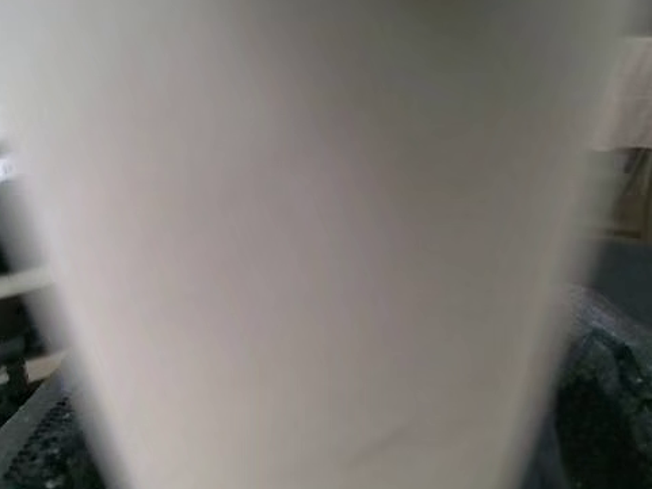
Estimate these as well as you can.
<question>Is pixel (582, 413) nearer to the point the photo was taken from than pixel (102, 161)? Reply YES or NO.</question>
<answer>NO</answer>
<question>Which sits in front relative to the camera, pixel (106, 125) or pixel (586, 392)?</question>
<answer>Pixel (106, 125)</answer>
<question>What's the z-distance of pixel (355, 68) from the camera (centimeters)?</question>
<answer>About 4.3 cm</answer>
